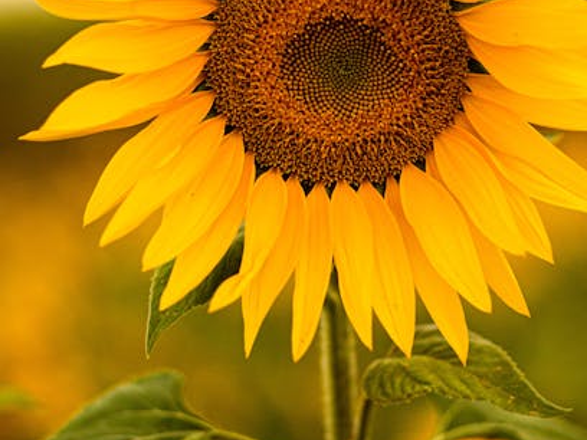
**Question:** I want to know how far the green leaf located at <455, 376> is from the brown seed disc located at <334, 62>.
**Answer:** ~11.5 centimetres

